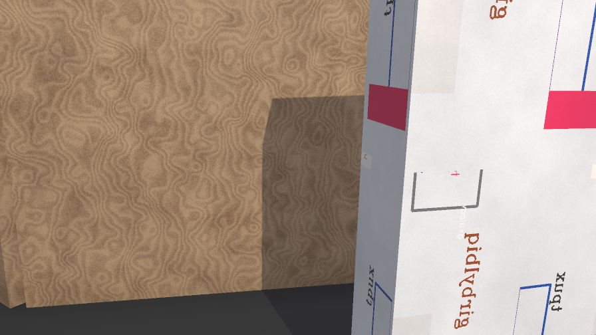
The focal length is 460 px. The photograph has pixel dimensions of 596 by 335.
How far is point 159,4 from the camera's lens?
367mm

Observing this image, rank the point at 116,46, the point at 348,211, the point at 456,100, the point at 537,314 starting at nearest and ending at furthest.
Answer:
the point at 456,100, the point at 537,314, the point at 116,46, the point at 348,211

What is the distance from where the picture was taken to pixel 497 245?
241 mm

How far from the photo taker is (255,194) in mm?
419

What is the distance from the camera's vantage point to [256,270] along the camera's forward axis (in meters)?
0.437

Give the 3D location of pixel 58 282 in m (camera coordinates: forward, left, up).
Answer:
(0.403, 0.211, -0.102)

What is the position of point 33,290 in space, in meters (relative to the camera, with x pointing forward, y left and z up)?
(0.401, 0.231, -0.108)

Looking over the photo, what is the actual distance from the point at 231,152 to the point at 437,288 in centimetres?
22.7

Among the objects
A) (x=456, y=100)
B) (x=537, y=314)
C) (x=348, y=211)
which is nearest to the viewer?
(x=456, y=100)

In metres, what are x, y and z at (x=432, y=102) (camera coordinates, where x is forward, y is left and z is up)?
(0.212, -0.062, 0.030)

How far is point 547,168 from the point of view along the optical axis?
237mm

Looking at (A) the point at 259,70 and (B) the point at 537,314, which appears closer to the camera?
(B) the point at 537,314

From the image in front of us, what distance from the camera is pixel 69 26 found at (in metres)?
0.358

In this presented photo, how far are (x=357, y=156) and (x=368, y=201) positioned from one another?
175 mm

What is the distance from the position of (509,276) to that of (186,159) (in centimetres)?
26.9

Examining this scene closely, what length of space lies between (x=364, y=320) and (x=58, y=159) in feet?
0.916

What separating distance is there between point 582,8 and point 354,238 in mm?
284

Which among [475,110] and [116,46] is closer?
[475,110]

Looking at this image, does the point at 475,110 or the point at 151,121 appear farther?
the point at 151,121

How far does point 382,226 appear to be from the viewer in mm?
243

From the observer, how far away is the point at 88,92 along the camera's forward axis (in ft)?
1.220

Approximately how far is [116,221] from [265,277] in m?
0.146

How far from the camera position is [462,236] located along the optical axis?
0.766 ft
